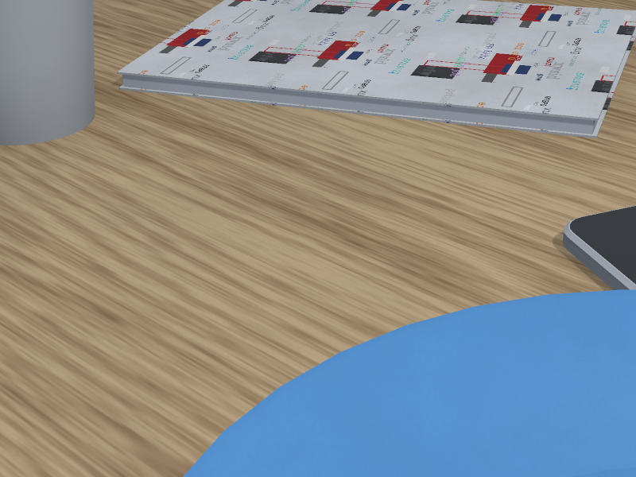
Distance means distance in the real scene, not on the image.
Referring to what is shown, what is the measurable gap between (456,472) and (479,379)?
0.100 feet

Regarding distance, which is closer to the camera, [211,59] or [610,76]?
[610,76]

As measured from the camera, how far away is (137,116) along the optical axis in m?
0.524

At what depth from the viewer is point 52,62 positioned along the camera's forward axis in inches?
19.07

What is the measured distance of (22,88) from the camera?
19.06 inches

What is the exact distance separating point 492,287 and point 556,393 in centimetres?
7.8

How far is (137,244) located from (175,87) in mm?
154

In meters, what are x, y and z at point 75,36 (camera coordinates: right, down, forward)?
(-0.105, -0.088, 0.489)

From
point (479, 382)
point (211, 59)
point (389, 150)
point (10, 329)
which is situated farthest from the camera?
point (211, 59)

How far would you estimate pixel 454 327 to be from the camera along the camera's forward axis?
312 millimetres

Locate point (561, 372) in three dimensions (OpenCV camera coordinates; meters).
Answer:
(0.066, 0.036, 0.306)

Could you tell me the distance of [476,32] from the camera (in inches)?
23.03

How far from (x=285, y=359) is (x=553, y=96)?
0.721 feet

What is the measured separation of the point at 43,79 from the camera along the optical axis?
48.6 cm

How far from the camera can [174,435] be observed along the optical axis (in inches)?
12.28

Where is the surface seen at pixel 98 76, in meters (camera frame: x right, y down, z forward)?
(-0.113, -0.083, 0.575)

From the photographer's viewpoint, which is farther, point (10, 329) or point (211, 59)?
point (211, 59)

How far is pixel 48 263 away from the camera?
1.319 ft

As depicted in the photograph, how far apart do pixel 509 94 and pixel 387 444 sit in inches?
10.25

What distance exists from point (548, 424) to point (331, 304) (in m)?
0.097

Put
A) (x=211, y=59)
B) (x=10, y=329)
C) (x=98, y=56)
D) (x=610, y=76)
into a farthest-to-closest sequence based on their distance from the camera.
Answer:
(x=98, y=56)
(x=211, y=59)
(x=610, y=76)
(x=10, y=329)

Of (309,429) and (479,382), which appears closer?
(309,429)

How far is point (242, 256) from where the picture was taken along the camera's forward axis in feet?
1.315
